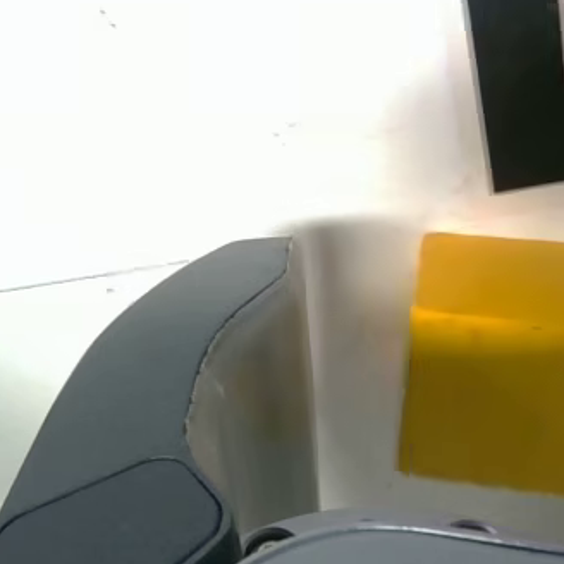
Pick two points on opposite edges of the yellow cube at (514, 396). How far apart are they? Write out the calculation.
Physical size ≈ 5.4 cm
Edges: (502, 486), (537, 240)
Size in the image = √((537 - 502)² + (486 - 240)²) = 248 px
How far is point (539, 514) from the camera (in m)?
0.190
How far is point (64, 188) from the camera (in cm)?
17.3
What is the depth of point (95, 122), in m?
0.163
